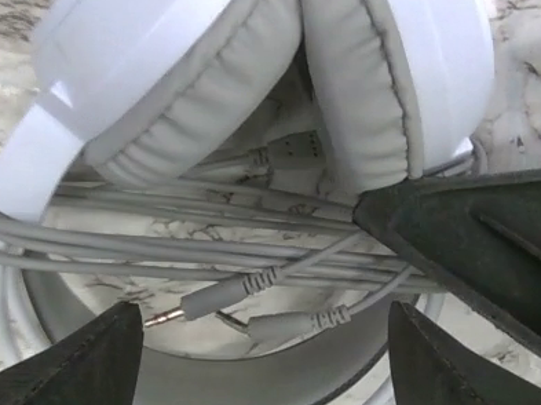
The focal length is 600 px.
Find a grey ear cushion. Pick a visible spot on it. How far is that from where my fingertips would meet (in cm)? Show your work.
Where the fingertips would meet: at (264, 315), depth: about 14.9 cm
Grey ear cushion: at (366, 95), depth: about 16.1 cm
Forward = object depth - fingertip depth = 16.1 - 14.9 = 1.2 cm
Right of the fingertips: about 2.7 cm
Down from the fingertips: about -5.7 cm
Total distance = sqrt(forward^2 + right^2 + down^2) = sqrt(1.2^2 + 2.7^2 + (-5.7)^2) = 6.4 cm
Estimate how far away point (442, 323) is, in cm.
29.8
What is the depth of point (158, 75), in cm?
14.6
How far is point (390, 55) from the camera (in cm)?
15.7
